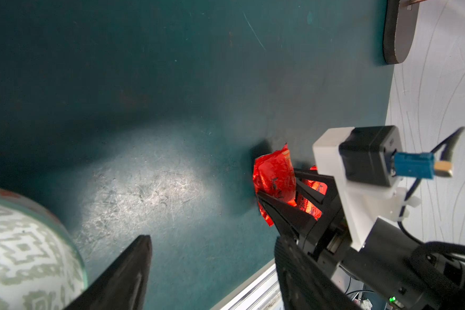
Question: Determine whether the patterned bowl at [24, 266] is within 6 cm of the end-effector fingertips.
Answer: Nope

